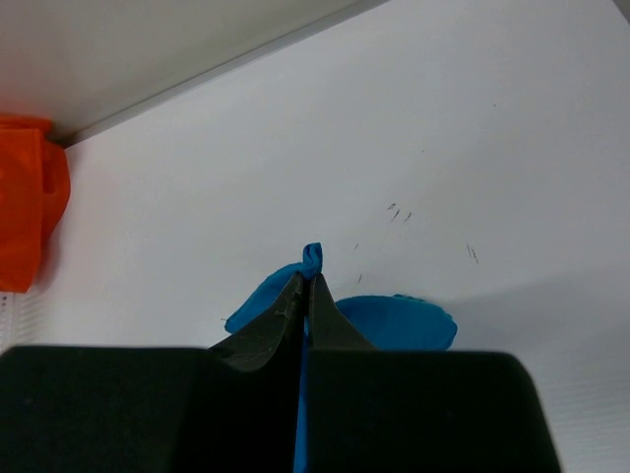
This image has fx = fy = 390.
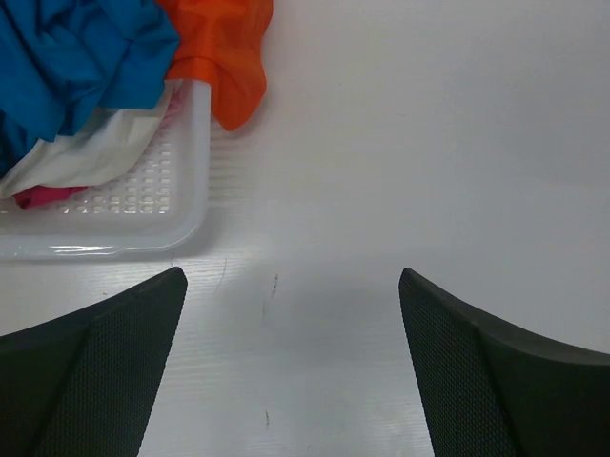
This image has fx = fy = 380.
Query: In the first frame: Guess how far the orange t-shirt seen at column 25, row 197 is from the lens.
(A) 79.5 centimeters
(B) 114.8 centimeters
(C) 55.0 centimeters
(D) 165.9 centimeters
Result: (C) 55.0 centimeters
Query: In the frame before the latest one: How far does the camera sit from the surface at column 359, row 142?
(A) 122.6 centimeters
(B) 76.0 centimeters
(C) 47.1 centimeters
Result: (C) 47.1 centimeters
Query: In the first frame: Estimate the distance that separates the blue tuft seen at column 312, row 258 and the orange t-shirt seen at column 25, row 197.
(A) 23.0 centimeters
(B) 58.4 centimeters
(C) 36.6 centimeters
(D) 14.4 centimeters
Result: (B) 58.4 centimeters
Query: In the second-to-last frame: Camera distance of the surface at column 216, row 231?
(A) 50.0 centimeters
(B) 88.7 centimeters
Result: (A) 50.0 centimeters
